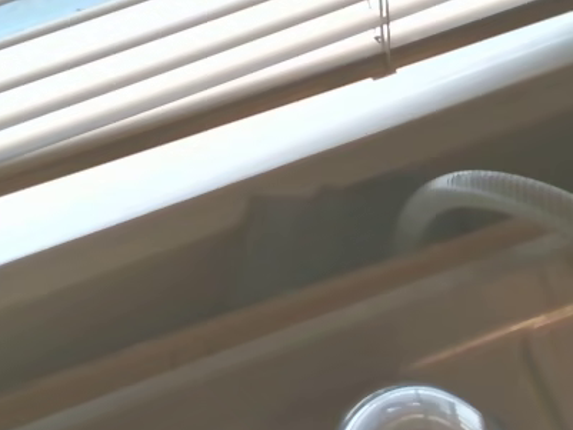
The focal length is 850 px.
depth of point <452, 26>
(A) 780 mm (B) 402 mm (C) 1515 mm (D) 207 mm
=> B
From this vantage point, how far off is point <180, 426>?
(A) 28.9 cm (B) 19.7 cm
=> A
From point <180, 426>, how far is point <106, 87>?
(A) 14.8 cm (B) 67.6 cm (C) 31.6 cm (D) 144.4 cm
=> A
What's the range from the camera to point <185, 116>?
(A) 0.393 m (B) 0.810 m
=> A
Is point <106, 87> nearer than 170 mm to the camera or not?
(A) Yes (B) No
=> B
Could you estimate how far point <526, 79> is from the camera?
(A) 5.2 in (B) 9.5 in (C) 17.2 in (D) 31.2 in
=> C
